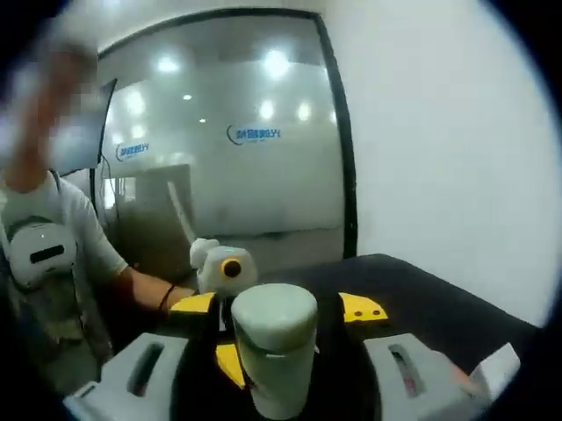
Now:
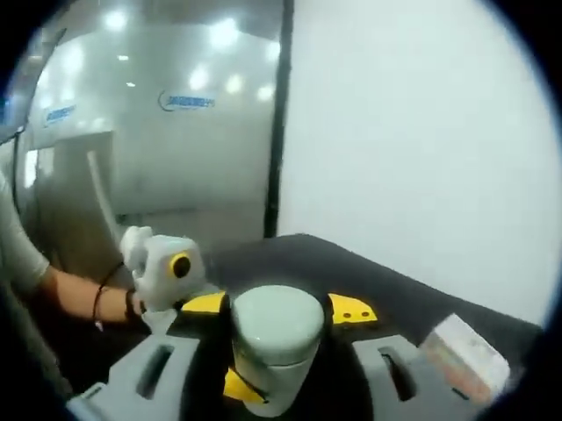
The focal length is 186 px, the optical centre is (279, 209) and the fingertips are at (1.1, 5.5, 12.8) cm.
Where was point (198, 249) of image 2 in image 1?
[251, 257]
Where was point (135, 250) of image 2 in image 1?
[196, 254]
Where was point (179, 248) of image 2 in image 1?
[230, 254]
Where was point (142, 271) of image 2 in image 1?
[201, 271]
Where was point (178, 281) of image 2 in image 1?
[230, 280]
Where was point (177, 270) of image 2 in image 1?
[228, 271]
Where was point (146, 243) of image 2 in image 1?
[207, 251]
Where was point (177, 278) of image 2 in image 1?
[229, 278]
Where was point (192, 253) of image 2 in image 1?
[244, 259]
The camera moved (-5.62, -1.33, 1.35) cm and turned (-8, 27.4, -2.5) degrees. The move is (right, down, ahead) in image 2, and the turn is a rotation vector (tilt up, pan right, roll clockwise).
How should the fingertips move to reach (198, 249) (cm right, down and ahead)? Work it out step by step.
Match in image 1: (251, 257)
Lens distortion: too large to triangulate
Estimated depth ≈ 17.2 cm
Right of the camera ≈ -8.2 cm
Down from the camera ≈ 4.0 cm
Offset = (right, down, depth) - fingertips = (-8.2, 4.0, 17.2) - (1.1, 5.5, 12.8) = (-9.3, -1.5, 4.4) cm
Is that point where the fingertips would close? no
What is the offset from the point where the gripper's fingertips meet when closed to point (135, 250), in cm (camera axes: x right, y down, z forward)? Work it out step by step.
Match in image 1: (196, 254)
Lens distortion: too large to triangulate
Estimated depth ≈ 13.3 cm
Right of the camera ≈ -13.5 cm
Down from the camera ≈ 3.8 cm
Offset = (right, down, depth) - fingertips = (-13.5, 3.8, 13.3) - (1.1, 5.5, 12.8) = (-14.6, -1.7, 0.5) cm
Is that point where the fingertips would close? no
